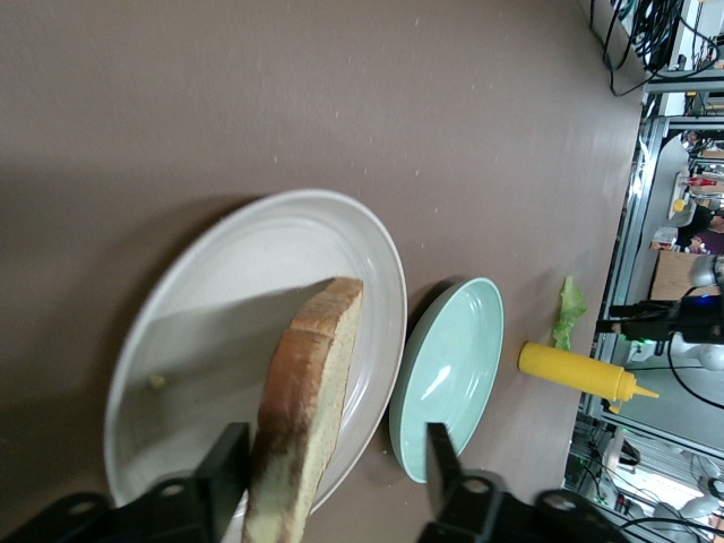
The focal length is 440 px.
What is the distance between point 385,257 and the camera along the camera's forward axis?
0.933ft

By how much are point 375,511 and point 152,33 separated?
0.399 metres

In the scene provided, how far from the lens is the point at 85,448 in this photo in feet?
0.592

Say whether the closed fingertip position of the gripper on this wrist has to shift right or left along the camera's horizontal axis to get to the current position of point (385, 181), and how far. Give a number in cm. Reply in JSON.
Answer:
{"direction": "right", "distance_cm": 2.4}

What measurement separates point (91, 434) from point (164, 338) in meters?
0.049

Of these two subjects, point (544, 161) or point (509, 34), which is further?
point (544, 161)

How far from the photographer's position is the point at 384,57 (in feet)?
0.923

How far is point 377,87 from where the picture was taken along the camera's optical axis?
0.281 meters

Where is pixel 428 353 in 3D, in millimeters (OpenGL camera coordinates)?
(57, -71, -401)

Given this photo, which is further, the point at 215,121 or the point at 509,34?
the point at 509,34

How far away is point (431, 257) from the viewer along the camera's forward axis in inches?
15.22

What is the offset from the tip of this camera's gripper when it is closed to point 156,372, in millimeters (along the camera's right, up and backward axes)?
(-78, 21, -21)

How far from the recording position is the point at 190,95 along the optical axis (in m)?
0.187

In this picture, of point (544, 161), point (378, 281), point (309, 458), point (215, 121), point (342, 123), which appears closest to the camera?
point (309, 458)

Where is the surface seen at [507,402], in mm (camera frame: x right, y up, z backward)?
(222, -197, -684)

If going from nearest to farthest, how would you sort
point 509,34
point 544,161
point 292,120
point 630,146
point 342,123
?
point 292,120, point 342,123, point 509,34, point 544,161, point 630,146

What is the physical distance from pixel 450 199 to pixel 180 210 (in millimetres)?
257

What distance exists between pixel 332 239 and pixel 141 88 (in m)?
0.120

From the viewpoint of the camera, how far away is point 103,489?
19.0cm

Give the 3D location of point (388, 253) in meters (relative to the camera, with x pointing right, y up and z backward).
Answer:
(0.015, 0.014, -0.284)

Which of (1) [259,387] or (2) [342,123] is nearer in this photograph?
(1) [259,387]

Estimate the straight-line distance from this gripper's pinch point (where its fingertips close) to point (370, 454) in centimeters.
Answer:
22.5

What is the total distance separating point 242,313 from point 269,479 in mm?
93

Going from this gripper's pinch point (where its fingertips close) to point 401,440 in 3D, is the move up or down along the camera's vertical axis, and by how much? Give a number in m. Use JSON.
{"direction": "down", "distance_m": 0.076}

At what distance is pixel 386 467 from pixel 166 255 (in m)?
0.298

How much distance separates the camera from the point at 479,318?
473 mm

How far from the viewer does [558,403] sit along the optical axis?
1053 millimetres
